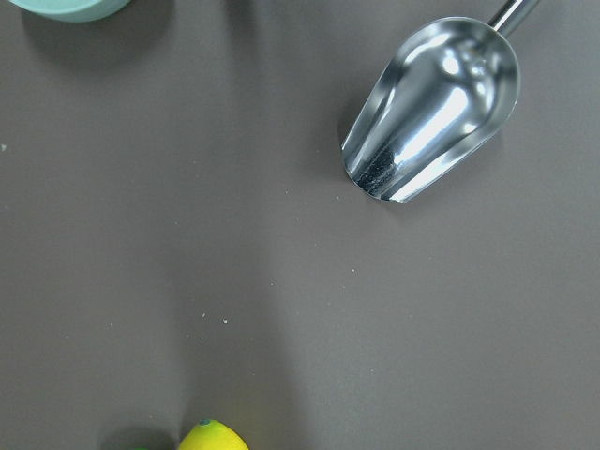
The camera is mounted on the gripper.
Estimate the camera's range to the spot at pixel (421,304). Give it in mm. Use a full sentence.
The camera is separated from the spot at pixel (421,304) by 371 mm.

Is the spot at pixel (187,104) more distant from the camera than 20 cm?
yes

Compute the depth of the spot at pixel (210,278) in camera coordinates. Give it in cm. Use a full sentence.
The camera is separated from the spot at pixel (210,278) by 37.7 cm.

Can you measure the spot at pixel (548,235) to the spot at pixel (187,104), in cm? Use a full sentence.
The spot at pixel (548,235) and the spot at pixel (187,104) are 32.8 cm apart.

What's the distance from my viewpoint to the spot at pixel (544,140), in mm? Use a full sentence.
Relative to the camera, the spot at pixel (544,140) sits at a depth of 364 mm.

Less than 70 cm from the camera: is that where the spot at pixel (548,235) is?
yes

